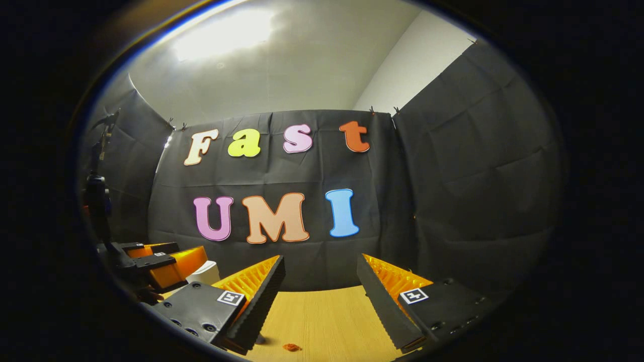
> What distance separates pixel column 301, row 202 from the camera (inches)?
38.8 inches.
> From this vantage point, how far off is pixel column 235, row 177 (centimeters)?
100.4 centimeters.
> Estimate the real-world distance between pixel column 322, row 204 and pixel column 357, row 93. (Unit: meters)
2.745 meters.
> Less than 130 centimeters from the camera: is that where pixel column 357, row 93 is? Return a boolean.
False
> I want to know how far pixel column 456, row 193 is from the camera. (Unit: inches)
26.4 inches.
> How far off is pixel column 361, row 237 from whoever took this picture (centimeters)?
93.1 centimeters.
